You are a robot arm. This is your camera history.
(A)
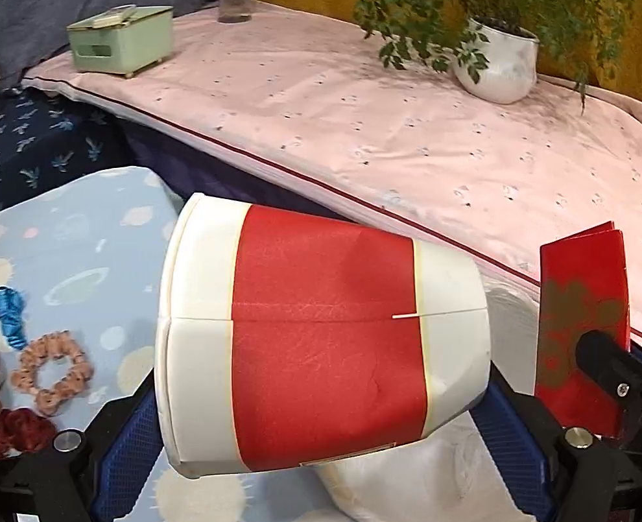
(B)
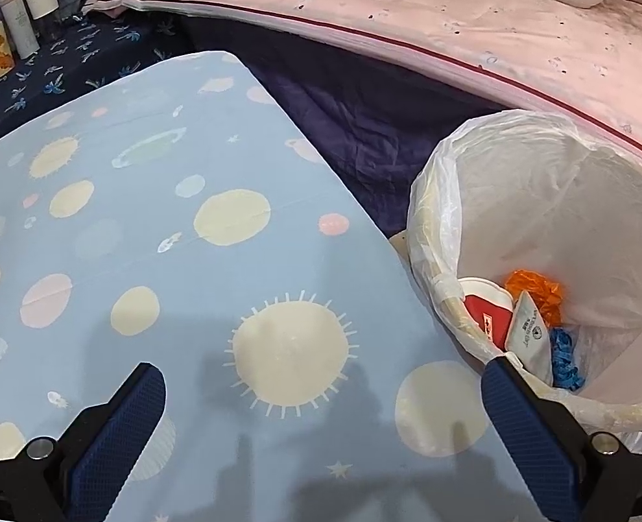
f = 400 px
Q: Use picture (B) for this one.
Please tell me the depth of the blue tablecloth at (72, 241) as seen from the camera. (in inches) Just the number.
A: 10.5
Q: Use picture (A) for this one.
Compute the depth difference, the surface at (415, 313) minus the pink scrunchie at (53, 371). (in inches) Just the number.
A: -6.9
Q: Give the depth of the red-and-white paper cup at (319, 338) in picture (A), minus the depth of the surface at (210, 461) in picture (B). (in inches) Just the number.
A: -3.3
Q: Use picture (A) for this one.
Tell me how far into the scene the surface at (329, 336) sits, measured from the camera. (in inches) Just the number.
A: 3.6
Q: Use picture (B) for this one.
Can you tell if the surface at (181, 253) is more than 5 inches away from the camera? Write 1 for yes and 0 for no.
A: 1
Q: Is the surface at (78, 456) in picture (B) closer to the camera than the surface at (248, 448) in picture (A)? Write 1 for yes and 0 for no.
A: 1
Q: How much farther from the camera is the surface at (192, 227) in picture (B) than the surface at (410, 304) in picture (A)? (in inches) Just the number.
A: 6.5
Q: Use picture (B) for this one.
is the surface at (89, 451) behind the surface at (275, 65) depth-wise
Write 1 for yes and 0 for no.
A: 0
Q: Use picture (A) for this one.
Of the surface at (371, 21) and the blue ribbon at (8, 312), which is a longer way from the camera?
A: surface at (371, 21)
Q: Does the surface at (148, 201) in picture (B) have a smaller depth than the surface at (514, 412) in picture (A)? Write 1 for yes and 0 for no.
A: 0
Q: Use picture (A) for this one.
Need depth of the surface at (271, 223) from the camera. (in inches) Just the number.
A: 4.1
